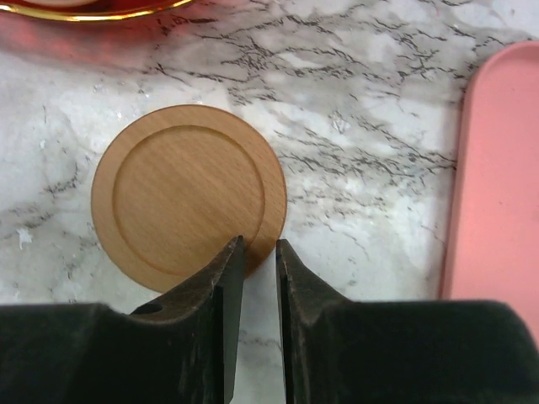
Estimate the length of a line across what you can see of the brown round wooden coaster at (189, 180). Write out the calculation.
Actual size ≈ 9.1 cm
Edge pixels: (92, 215), (282, 175)
Size in pixels = √((282 - 92)² + (215 - 175)²) = 194 px
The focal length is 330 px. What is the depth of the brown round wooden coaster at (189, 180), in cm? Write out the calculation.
Distance = focal length × actual size / size in pixels = 330 × 9.1 / 194 = 15.5 cm
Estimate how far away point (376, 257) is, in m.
0.17
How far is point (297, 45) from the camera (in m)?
0.17
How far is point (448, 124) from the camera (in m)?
0.17
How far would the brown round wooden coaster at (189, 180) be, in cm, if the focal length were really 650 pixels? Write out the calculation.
Distance = focal length × actual size / size in pixels = 650 × 9.1 / 194 = 30.5 cm
